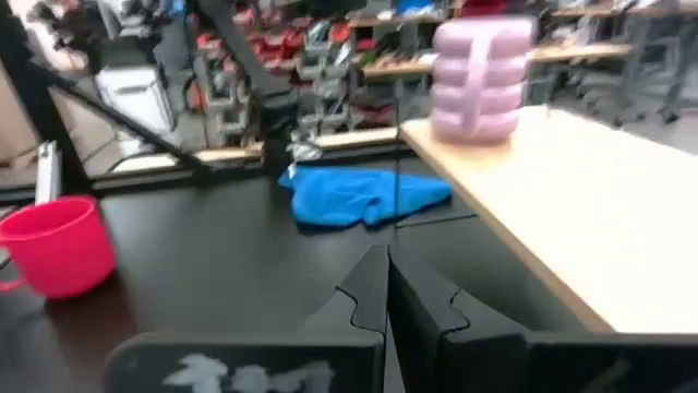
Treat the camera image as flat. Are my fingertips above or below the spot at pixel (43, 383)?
above
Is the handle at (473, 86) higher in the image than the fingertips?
yep
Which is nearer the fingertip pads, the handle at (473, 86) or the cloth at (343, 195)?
handle
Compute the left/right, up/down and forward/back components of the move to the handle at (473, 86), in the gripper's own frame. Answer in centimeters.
9.7 to the right, 3.8 up, 22.6 forward
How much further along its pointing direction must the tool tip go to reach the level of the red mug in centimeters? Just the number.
22.3
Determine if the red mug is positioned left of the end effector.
yep
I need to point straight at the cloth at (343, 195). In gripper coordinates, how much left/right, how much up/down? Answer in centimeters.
2.3 to the left, 13.0 down
